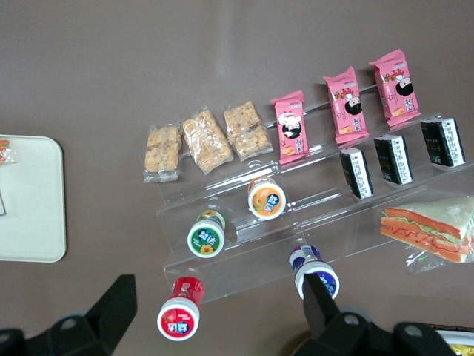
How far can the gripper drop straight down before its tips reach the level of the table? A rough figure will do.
431 mm

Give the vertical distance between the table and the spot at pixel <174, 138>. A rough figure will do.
32 mm

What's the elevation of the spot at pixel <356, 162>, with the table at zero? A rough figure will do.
141 mm

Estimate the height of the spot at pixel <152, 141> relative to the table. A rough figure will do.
32 mm

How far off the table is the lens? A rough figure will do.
577 mm

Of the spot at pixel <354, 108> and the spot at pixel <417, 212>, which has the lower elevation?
the spot at pixel <354, 108>

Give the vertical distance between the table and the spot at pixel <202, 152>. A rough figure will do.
39 mm

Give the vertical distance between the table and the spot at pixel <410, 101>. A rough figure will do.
66 mm

